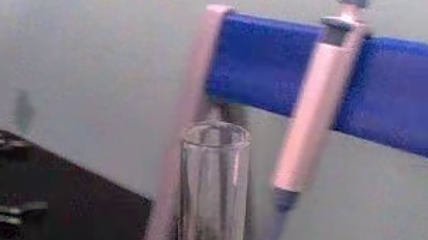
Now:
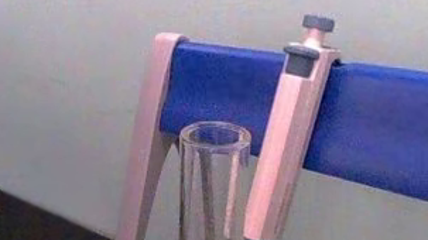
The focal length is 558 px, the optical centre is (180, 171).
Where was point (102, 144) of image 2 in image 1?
[146, 109]
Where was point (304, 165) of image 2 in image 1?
[333, 126]
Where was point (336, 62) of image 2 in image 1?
[368, 36]
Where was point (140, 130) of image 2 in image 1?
[187, 92]
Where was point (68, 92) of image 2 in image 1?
[117, 59]
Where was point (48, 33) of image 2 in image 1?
[101, 2]
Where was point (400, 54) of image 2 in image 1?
out of view
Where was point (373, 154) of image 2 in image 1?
[395, 118]
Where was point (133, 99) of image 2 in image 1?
[178, 67]
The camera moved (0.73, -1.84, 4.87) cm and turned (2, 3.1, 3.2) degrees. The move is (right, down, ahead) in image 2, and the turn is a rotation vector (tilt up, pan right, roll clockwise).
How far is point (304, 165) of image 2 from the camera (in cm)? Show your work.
Same point in image 1: (333, 126)
Lens distortion: small
Corrected for the turn = (333, 126) rotated by (-2, -3.1, -3.2) degrees = (299, 139)
Shift in y = 139 - 165 = -26 px
Pixels from centre = 139 - 171 = -32 px
Depth = (focal length * move down - pixels from centre * move ahead) / shift = (558 * (-1.84) - (-32) * 4.87) / (-26) = (-1026.72 - (-155.84)) / (-26) = -870.88 / (-26) = 33.5 cm
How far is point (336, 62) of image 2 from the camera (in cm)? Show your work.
Same point in image 1: (368, 36)
Lens distortion: small
Corrected for the turn = (368, 36) rotated by (-2, -3.1, -3.2) degrees = (327, 49)
Shift in y = 49 - 62 = -13 px
Pixels from centre = 49 - 171 = -122 px
Depth = (focal length * move down - pixels from centre * move ahead) / shift = (558 * (-1.84) - (-122) * 4.87) / (-13) = (-1026.72 - (-594.14)) / (-13) = -432.58 / (-13) = 33.3 cm
